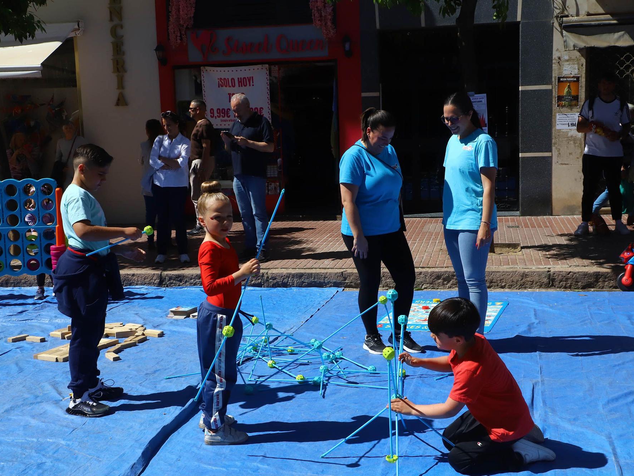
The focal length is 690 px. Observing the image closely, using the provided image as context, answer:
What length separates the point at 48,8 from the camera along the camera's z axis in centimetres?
1217

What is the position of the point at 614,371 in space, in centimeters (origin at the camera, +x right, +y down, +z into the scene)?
(201, 90, 460)

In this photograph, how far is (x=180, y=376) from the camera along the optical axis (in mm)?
4943

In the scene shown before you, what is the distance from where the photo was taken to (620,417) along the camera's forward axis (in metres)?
3.90

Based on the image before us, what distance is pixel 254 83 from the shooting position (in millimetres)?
11718

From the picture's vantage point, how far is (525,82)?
1077 centimetres

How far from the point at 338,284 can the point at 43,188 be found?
342 centimetres

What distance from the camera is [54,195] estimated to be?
761 centimetres

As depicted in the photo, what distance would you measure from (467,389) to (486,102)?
561cm

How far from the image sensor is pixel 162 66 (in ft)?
39.1

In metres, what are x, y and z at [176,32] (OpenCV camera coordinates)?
(-2.39, -3.48, 11.67)

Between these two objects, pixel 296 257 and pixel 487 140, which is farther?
pixel 296 257

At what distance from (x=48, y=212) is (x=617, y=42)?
323 inches

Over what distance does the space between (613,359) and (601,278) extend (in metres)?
2.27

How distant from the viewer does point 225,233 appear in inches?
154

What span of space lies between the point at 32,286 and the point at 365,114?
5292 millimetres

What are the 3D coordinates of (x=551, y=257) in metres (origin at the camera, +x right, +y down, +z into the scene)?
(2.64, 0.22, 7.69)

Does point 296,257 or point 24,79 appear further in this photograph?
point 24,79

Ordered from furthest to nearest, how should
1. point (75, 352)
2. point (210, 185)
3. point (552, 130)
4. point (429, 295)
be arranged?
point (552, 130)
point (429, 295)
point (210, 185)
point (75, 352)

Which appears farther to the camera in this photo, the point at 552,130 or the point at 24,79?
the point at 24,79

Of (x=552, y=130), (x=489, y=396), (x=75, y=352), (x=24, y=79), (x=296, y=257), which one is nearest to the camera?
(x=489, y=396)

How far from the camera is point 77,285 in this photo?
4.29 m

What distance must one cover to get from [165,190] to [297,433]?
5.18 m
